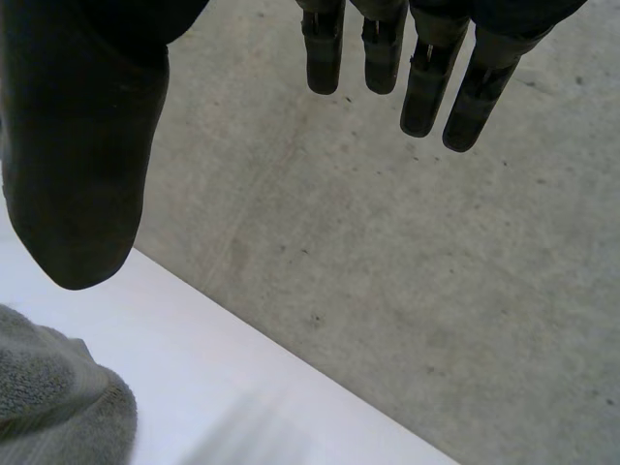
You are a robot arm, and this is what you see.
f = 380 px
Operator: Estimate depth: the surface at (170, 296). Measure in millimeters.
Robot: 631 millimeters.
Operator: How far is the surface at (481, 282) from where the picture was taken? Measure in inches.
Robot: 23.3 inches.
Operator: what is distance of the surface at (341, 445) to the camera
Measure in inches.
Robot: 20.1 inches.
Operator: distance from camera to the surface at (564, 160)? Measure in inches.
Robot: 21.8 inches.
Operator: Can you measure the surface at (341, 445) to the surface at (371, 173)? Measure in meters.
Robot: 0.402 meters.
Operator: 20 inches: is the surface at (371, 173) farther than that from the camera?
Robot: Yes.
